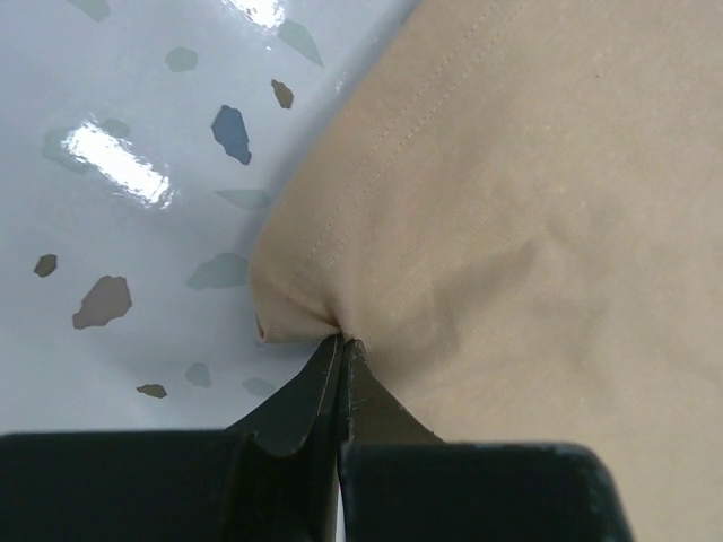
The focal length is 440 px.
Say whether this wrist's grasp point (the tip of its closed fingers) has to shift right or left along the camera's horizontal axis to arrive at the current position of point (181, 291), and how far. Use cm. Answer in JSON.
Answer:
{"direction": "left", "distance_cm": 4.9}

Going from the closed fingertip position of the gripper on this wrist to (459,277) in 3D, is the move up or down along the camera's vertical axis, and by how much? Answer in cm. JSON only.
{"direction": "up", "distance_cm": 2.4}

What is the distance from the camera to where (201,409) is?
148 mm

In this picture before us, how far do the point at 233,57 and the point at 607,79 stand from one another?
0.115m

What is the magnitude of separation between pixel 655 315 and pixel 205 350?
175 millimetres

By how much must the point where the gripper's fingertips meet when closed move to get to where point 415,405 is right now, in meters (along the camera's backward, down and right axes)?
(-0.017, 0.025, 0.026)

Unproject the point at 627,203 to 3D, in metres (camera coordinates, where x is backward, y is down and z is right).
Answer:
(-0.157, -0.026, 0.093)

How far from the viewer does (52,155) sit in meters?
0.113

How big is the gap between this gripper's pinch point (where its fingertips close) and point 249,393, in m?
0.037

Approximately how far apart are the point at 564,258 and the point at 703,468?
159 millimetres

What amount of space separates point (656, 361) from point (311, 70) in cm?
18.2

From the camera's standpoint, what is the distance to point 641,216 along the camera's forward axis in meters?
0.160

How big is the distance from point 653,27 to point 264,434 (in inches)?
6.40

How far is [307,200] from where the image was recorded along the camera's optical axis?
132 millimetres

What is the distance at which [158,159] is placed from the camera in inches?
4.70

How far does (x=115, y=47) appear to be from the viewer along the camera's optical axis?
0.108m

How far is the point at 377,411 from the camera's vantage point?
84 millimetres

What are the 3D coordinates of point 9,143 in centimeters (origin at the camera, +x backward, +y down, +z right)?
(-11.0, -3.3, -9.1)

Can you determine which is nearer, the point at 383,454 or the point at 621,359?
the point at 383,454

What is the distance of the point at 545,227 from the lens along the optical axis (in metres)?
0.152

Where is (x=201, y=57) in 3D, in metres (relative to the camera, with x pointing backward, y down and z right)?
(-0.113, -0.057, -0.043)

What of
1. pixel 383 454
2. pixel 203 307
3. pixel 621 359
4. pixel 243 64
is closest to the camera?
pixel 383 454

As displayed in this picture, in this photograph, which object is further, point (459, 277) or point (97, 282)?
point (459, 277)

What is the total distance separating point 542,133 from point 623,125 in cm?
3.0

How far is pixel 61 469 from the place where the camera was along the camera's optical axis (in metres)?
0.031

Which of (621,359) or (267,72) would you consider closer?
(267,72)

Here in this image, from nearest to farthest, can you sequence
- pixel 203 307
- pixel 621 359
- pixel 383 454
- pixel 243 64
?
1. pixel 383 454
2. pixel 243 64
3. pixel 203 307
4. pixel 621 359
